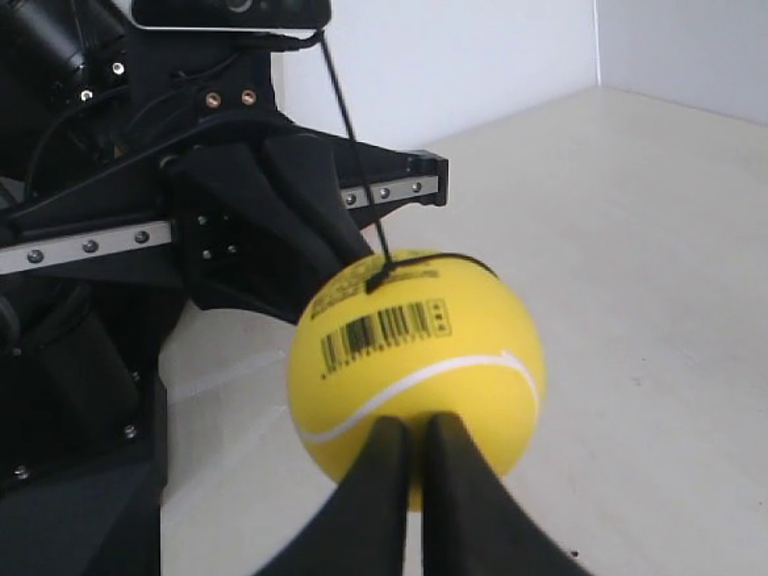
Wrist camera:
Q: how much up/down does the arm need to go, in the gripper frame, to face the barcode label near x=382, y=321 straight on
Use centimeters. Reply in plain English.
A: A correction of 2.5 cm up.
Q: In gripper-forward terms, how far away is the barcode label near x=382, y=321 from the tips in centimeters? Reply in plain English.
A: 0.9 cm more.
